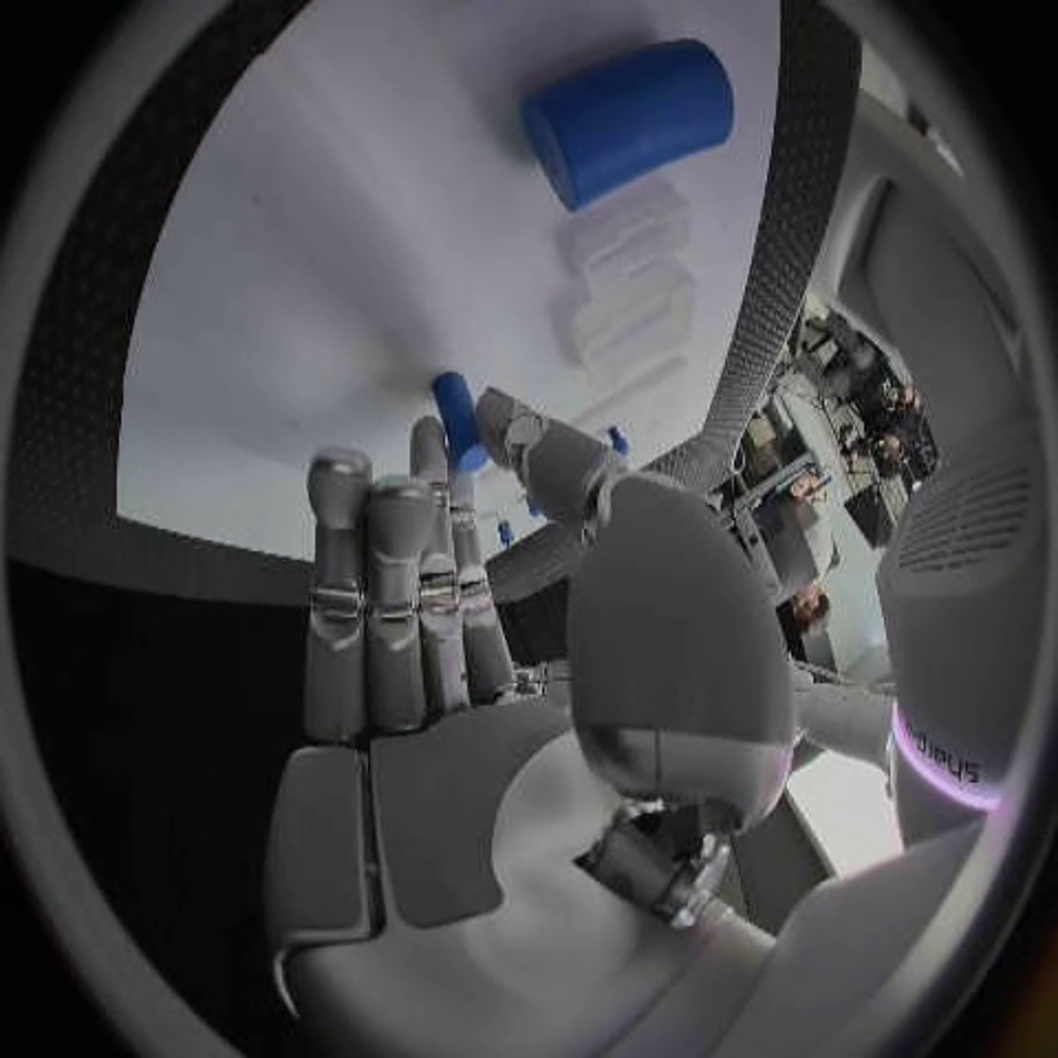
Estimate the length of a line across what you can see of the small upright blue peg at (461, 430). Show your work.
Real span ≈ 4.1 cm
Edges: (447, 374), (472, 470)
Apparent span = √((472 − 447)² + (470 − 374)²) = 99 px
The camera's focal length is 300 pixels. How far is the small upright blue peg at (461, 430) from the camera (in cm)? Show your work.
Depth = focal length × real span ÷ apparent span = 300 × 4.1 ÷ 99 = 12.4 cm
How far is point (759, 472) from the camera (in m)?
1.172
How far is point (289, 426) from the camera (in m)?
0.117
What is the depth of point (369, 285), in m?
0.088
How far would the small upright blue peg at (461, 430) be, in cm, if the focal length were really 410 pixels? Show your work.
Depth = focal length × real span ÷ apparent span = 410 × 4.1 ÷ 99 = 17.0 cm
